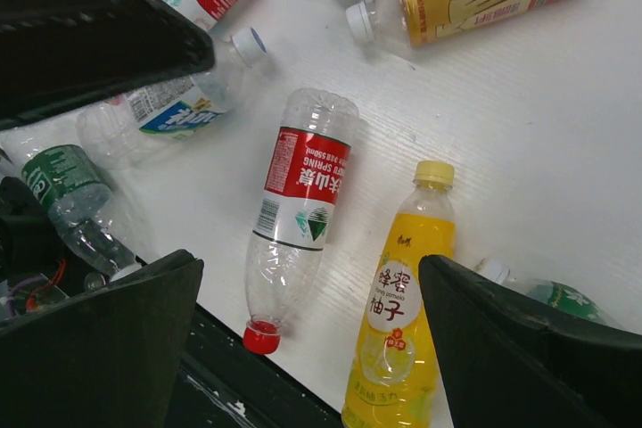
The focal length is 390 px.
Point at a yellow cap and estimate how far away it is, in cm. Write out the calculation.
Pixel: (434, 171)
Edge pixels: (416, 169), (453, 174)
Apparent size = sqrt((453 - 416)^2 + (174 - 169)^2) = 37 px
True size: about 2.9 cm
Distance from the camera = focal length * true size / apparent size = 390 * 2.9 / 37 = 30.6 cm
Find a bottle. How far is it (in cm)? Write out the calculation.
Pixel: (321, 115)
Edge pixels: (257, 352), (328, 92)
Apparent size = sqrt((328 - 257)^2 + (352 - 92)^2) = 270 px
True size: about 22.3 cm
Distance from the camera = focal length * true size / apparent size = 390 * 22.3 / 270 = 32.2 cm
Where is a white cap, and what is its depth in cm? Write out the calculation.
Pixel: (247, 44)
Edge pixels: (240, 31), (258, 59)
Apparent size = sqrt((258 - 240)^2 + (59 - 31)^2) = 33 px
True size: about 2.8 cm
Distance from the camera = focal length * true size / apparent size = 390 * 2.8 / 33 = 33.1 cm
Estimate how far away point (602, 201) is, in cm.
29.7
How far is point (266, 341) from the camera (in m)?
0.327
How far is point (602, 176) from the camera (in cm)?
29.7
